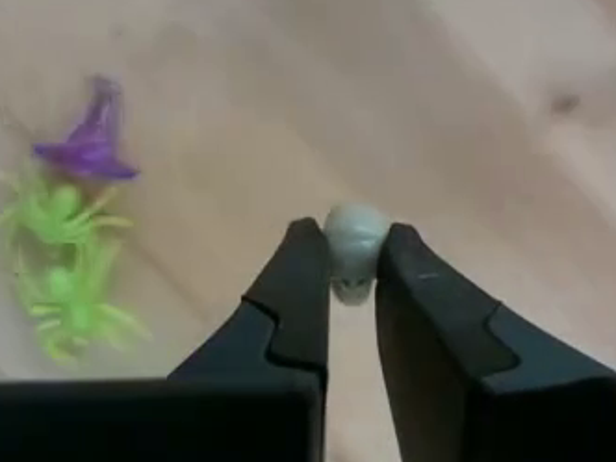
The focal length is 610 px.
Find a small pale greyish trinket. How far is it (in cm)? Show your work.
Pixel: (355, 223)
Opposite edges: (337, 296), (362, 204)
Size in the image = sqrt((362 - 337)^2 + (296 - 204)^2) = 95 px
Actual size: about 1.6 cm
Distance = focal length * actual size / size in the image = 610 * 1.6 / 95 = 10.3 cm
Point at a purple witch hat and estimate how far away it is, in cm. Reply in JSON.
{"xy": [82, 154], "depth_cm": 13.9}
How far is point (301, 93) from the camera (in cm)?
14.3
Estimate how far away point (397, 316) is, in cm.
8.4
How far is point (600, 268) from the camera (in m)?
0.155
